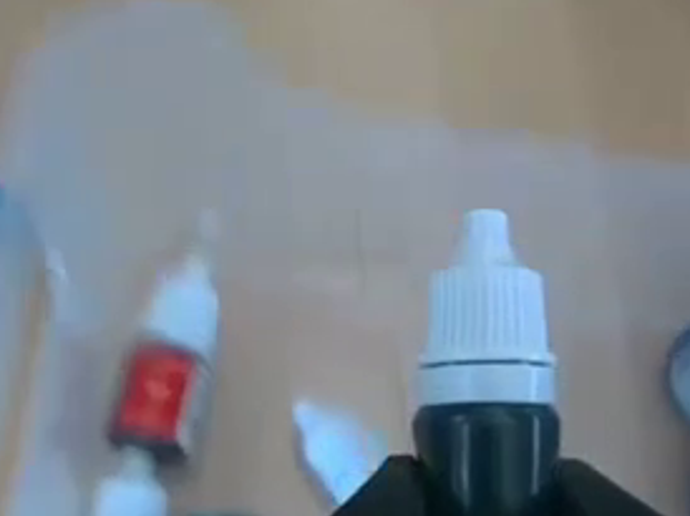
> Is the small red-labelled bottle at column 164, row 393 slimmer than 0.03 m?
yes
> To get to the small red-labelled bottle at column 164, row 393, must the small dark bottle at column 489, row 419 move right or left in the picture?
left
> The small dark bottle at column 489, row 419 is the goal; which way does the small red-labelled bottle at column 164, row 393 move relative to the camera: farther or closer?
closer
